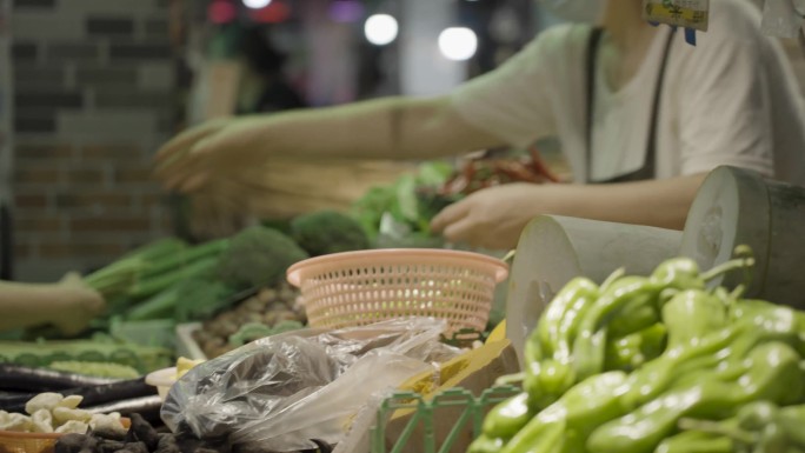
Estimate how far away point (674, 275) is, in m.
1.786
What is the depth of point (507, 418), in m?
1.761
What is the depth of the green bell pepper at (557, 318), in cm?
181.7
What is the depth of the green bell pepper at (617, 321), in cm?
175.4
